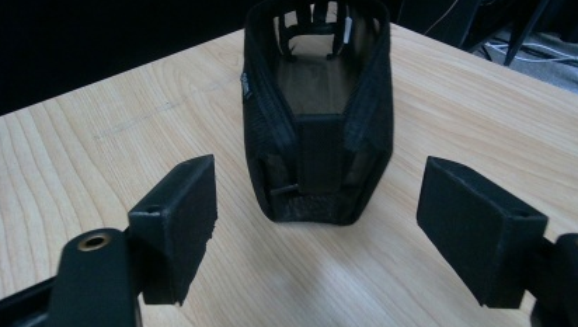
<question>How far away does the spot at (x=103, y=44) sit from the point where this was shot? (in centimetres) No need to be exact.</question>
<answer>39 centimetres</answer>
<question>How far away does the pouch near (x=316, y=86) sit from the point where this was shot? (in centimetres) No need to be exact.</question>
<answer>27 centimetres</answer>
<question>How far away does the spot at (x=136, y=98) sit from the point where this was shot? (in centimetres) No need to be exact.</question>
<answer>27 centimetres</answer>
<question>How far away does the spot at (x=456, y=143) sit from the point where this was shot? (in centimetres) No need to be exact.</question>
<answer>23 centimetres</answer>
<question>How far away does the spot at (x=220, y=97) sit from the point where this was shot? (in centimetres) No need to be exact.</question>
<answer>27 centimetres</answer>
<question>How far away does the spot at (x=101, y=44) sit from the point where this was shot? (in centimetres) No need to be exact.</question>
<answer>39 centimetres</answer>
